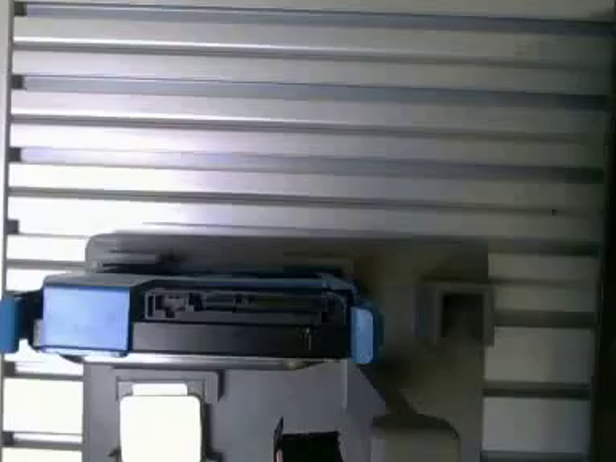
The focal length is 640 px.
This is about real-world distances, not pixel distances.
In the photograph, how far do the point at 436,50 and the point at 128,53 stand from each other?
0.17m

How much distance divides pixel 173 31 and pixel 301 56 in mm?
71

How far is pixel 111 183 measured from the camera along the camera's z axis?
34.0cm

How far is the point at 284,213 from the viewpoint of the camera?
344 mm

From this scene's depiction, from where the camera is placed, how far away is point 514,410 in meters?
0.35

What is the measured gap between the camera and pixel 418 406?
34.0 cm

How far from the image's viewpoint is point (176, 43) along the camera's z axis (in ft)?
1.13

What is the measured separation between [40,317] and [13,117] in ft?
0.64

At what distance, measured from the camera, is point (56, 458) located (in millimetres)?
331

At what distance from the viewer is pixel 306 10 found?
34.7 centimetres

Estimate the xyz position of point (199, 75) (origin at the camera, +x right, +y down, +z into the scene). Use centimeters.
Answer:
(-5.9, -8.4, 34.4)

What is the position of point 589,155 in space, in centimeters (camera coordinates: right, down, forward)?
(15.1, -4.0, 35.6)

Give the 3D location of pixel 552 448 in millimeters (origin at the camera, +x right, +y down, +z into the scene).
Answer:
(133, 119, 350)

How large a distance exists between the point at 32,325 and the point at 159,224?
159 mm

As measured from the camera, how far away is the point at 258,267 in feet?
1.10

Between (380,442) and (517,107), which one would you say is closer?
(380,442)

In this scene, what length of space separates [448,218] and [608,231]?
0.09 m

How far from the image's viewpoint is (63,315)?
18.2cm

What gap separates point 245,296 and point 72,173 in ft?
0.63

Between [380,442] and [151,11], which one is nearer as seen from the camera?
[380,442]

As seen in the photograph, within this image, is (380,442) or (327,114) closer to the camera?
(380,442)
